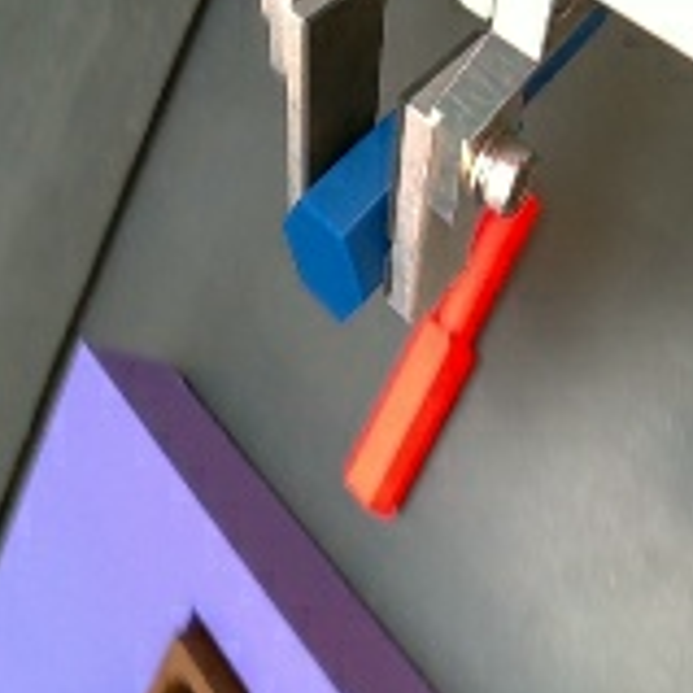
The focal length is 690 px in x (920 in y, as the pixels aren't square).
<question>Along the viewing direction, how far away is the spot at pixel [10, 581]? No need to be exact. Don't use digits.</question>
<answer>Two hundred ninety-one millimetres</answer>
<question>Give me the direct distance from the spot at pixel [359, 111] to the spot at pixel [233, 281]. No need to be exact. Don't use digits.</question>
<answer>One hundred sixty-nine millimetres</answer>
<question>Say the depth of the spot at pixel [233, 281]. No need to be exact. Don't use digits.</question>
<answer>Three hundred fifteen millimetres</answer>
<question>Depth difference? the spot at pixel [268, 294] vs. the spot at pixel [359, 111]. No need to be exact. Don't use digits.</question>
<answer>One hundred forty-eight millimetres</answer>
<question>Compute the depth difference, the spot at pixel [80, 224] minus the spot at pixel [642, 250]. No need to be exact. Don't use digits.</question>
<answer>One hundred twenty millimetres</answer>
